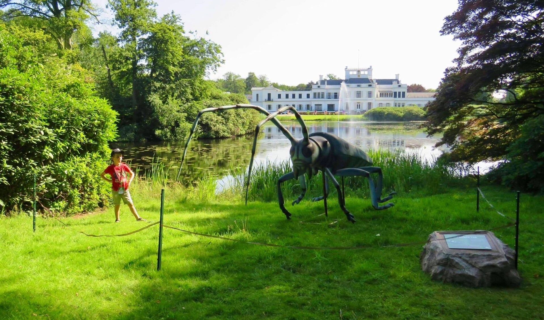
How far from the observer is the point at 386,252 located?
219 inches

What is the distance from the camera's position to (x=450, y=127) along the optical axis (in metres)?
12.0

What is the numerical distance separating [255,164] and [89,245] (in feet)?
34.5

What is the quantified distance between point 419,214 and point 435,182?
3872 millimetres

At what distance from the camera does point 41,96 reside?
7484mm

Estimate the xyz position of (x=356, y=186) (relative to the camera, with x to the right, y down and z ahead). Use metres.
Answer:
(2.54, 0.80, 11.82)

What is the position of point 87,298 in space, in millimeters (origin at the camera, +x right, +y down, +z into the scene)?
(-1914, 1432, 4094)

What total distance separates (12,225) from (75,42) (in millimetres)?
37193

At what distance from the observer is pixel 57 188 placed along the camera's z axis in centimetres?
774

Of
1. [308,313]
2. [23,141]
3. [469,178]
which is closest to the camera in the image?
[308,313]

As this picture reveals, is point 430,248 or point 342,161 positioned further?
point 342,161

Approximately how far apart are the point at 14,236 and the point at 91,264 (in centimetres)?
189

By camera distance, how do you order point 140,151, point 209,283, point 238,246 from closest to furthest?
point 209,283, point 238,246, point 140,151

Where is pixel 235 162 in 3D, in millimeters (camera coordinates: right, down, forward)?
(-1935, 134, 20719)

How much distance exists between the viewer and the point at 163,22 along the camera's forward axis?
1464 inches

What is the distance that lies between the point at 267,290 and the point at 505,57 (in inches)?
349

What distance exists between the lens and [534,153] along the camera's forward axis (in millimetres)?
8688

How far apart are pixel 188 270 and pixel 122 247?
4.32 feet

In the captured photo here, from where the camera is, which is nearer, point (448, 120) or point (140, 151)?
point (448, 120)

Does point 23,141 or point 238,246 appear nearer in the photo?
point 238,246

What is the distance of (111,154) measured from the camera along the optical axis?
8.17 metres

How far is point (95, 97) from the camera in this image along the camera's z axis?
9.02 meters

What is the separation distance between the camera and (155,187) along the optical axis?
11.7 meters
